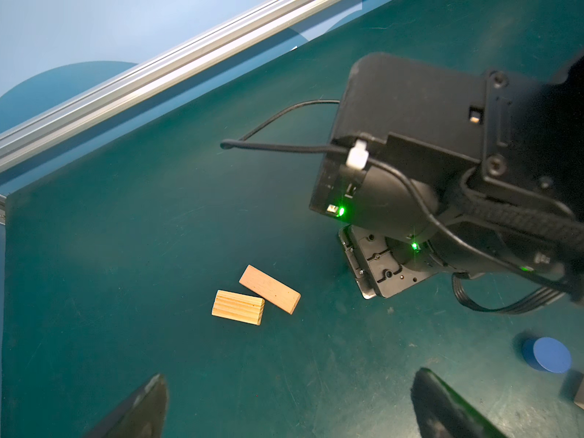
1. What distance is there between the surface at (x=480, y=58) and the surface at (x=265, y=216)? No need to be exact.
Approx. 42cm.
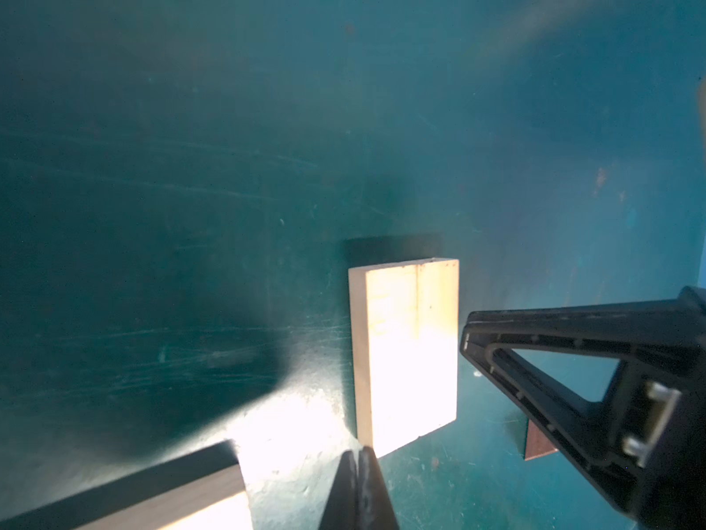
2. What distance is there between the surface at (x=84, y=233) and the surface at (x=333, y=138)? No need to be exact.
Approx. 8cm.
